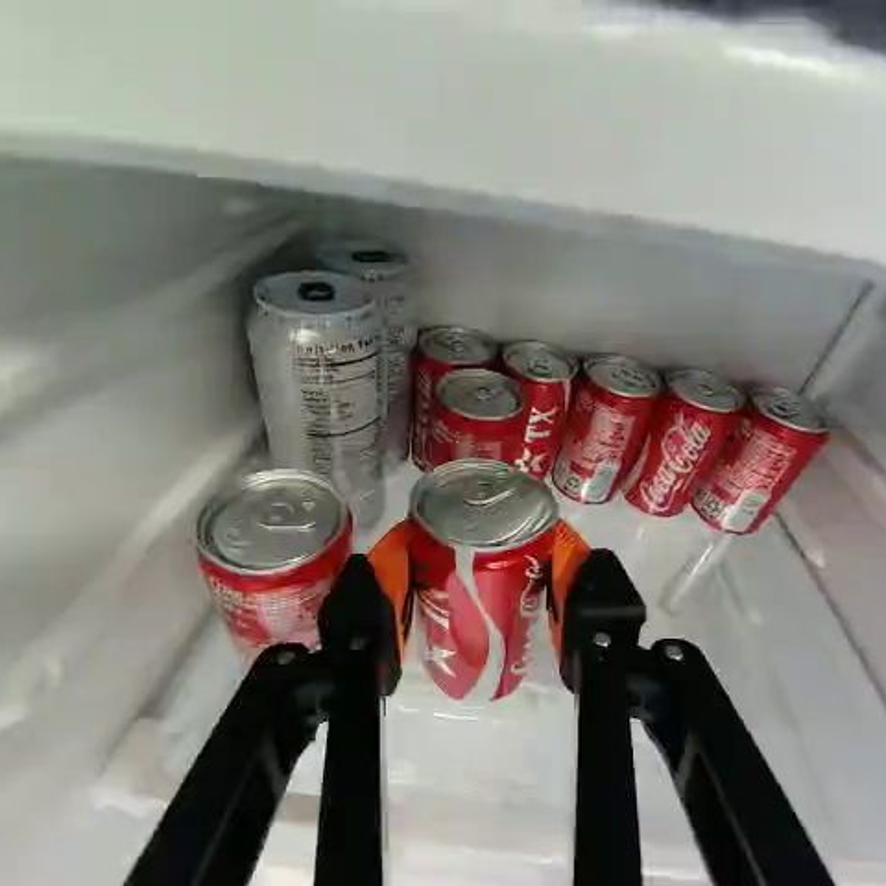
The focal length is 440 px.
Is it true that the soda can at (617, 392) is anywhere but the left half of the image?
Yes

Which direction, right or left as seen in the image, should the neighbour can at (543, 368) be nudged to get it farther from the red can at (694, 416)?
Left

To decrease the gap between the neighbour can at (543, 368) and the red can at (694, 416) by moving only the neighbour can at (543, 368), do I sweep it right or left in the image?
Right

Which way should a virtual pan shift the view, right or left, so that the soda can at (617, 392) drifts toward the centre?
Right

